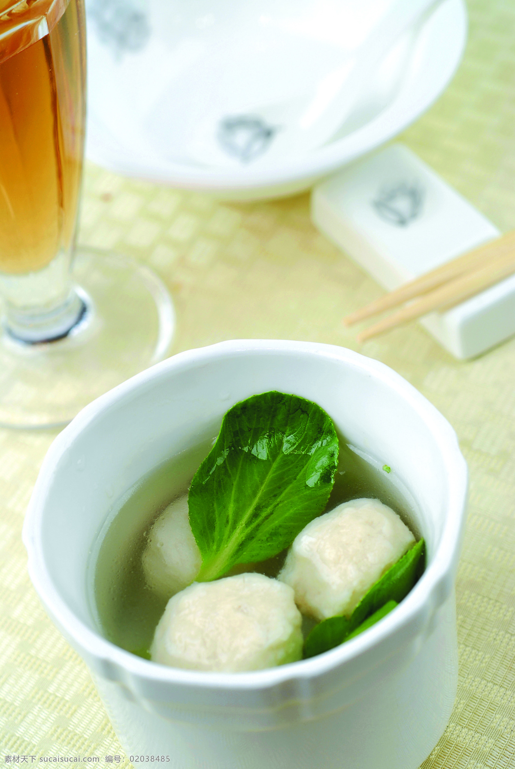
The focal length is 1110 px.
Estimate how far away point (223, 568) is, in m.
0.294
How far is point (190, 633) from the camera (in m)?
0.263
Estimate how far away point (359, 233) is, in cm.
44.8
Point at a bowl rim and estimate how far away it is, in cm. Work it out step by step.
Location: (296, 671)
Edges: (28, 563), (465, 502)
Span in pixels = sqrt((465 - 28)**2 + (563 - 502)**2) = 441 px
Actual span ~ 9.7 cm
Depth = focal length * actual span / span in pixels = 1110 * 9.7 / 441 = 24.4 cm
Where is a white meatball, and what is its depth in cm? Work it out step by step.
Location: (231, 626)
Edges: (154, 636), (301, 618)
Span in pixels = sqrt((301 - 154)**2 + (636 - 618)**2) = 148 px
Actual span ~ 3.5 cm
Depth = focal length * actual span / span in pixels = 1110 * 3.5 / 148 = 26.2 cm
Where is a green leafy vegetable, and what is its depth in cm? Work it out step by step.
Location: (261, 480)
Edges: (201, 580), (309, 401)
Span in pixels = sqrt((309 - 201)**2 + (580 - 401)**2) = 209 px
Actual span ~ 5.6 cm
Depth = focal length * actual span / span in pixels = 1110 * 5.6 / 209 = 29.7 cm
